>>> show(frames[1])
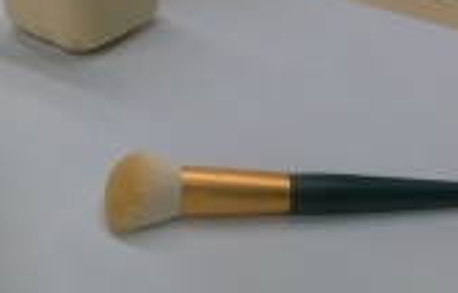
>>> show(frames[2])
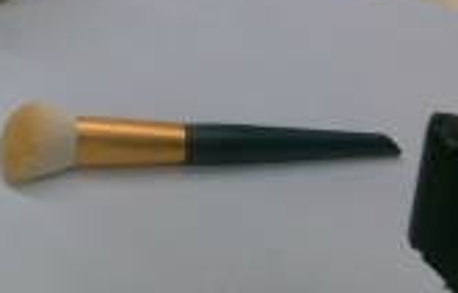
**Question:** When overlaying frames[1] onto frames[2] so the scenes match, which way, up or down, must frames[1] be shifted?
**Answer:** up

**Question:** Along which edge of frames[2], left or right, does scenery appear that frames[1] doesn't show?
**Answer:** right

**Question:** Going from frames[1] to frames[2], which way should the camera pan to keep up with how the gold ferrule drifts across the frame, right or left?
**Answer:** left

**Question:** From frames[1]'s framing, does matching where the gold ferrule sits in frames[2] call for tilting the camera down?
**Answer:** yes

